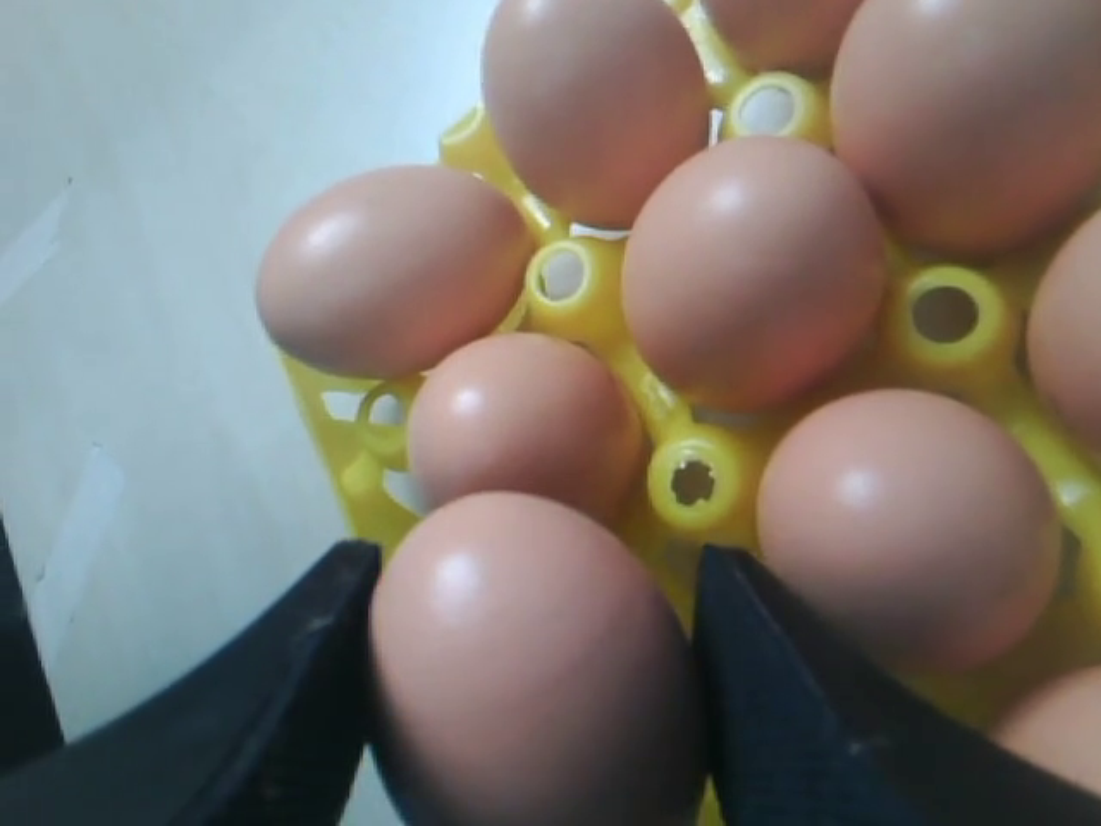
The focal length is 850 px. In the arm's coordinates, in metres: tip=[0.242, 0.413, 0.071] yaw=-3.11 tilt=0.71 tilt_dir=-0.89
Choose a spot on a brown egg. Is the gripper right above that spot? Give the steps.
Brown egg: at (532, 670)
Going straight down, the gripper lands at: (544, 602)
Error right in the image ≈ 0.012 m
Error up in the image ≈ -0.005 m
Image right, in the arm's axes = (cos(yaw), sin(yaw)) = (cos(-3.11), sin(-3.11)) = (-1.000, -0.032)
Image up, in the arm's axes = (-sin(yaw), cos(yaw)) = (0.032, -1.000)
Move = error right × image right + error up × image up = 0.012 × (-1.000, -0.032) + (-0.005) × (0.032, -1.000) = (-0.012, 0.005) m
Goal = tip + move = (0.242, 0.413) + (-0.012, 0.005) = (0.230, 0.418) m
Length of the move = √((-0.012)² + 0.005²) = 0.013 m
Lined up (within 0.02 m)? 0.013 < 0.02, so yes
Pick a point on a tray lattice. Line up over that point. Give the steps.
Tray lattice: at (697, 480)
Going straight down, the gripper lands at: (544, 602)
Error right in the image ≈ 0.013 m
Error up in the image ≈ 0.019 m
Image right, in the arm's axes = (cos(yaw), sin(yaw)) = (cos(-3.11), sin(-3.11)) = (-1.000, -0.032)
Image up, in the arm's axes = (-sin(yaw), cos(yaw)) = (0.032, -1.000)
Move = error right × image right + error up × image up = 0.013 × (-1.000, -0.032) + 0.019 × (0.032, -1.000) = (-0.012, -0.019) m
Goal = tip + move = (0.242, 0.413) + (-0.012, -0.019) = (0.230, 0.394) m
Length of the move = √((-0.012)² + (-0.019)²) = 0.022 m
Lined up to begin with (within 0.02 m)? 0.022 ≥ 0.02, so no
